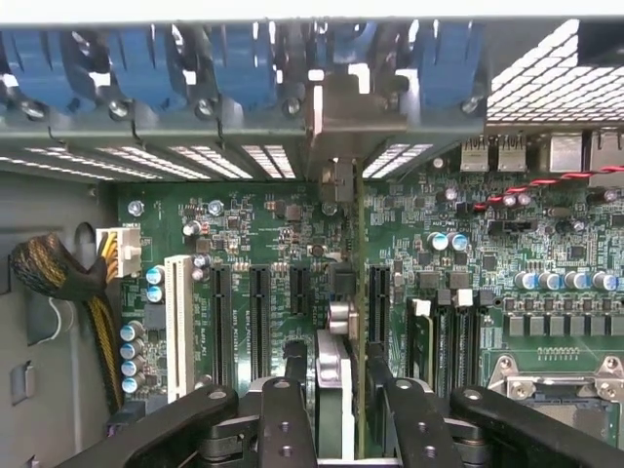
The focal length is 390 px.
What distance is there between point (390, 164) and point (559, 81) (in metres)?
0.056

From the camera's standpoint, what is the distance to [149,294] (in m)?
0.194

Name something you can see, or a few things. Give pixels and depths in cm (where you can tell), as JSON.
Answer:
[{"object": "motherboard", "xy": [254, 235], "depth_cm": 20.0}, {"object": "gpu", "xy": [335, 389]}]

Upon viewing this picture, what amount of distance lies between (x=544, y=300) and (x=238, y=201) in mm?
169

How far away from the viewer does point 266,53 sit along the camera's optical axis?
7.7 centimetres

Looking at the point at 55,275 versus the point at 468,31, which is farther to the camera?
the point at 55,275

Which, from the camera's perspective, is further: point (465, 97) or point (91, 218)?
point (91, 218)

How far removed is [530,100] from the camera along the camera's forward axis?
0.133m

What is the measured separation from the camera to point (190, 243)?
0.657ft

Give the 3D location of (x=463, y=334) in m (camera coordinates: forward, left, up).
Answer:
(0.199, -0.079, -0.050)

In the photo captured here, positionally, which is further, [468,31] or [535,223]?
[535,223]

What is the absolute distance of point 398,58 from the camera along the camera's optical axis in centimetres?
8.5

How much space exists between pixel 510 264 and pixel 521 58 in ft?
0.420

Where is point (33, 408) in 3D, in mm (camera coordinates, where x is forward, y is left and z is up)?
(151, 110, -67)

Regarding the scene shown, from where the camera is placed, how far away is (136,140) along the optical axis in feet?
0.314

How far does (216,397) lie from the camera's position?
100mm

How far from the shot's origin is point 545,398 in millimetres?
200

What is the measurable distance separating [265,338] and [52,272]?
0.104 metres
